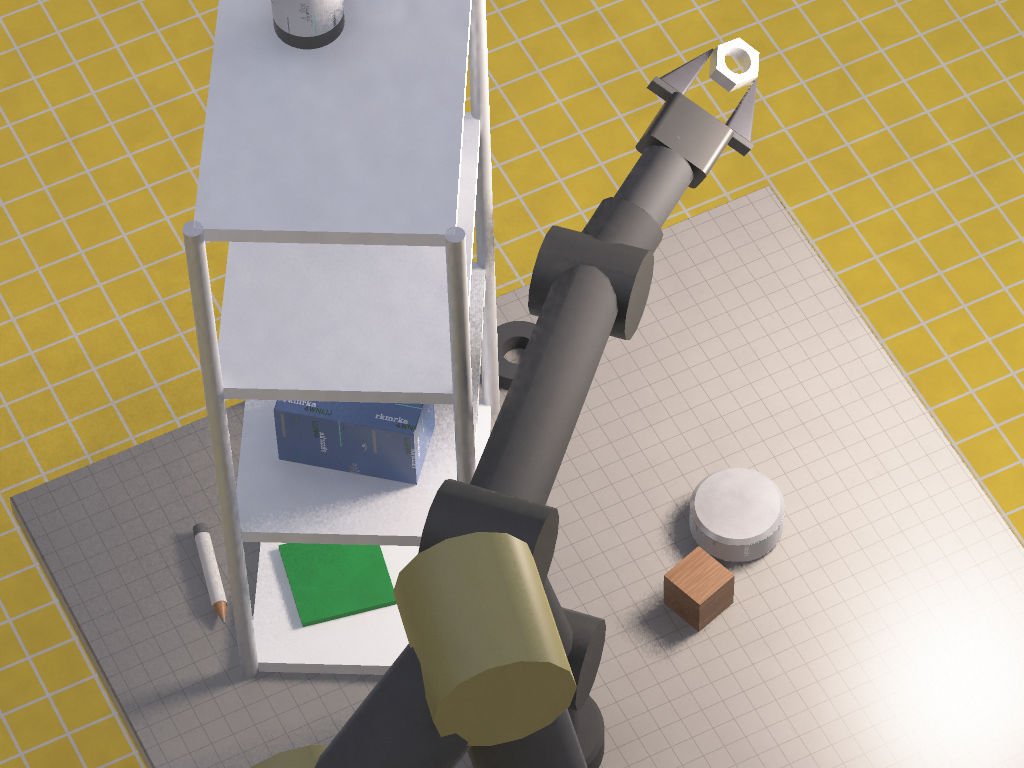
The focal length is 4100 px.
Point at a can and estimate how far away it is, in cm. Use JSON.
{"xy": [736, 514], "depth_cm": 367.4}
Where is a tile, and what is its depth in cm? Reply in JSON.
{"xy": [336, 580], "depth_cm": 365.7}
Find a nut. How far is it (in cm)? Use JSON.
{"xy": [727, 76], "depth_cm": 357.5}
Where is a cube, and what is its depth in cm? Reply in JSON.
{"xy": [698, 589], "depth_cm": 361.6}
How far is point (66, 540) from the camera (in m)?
3.71
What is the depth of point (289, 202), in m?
3.13
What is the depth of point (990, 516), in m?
3.71
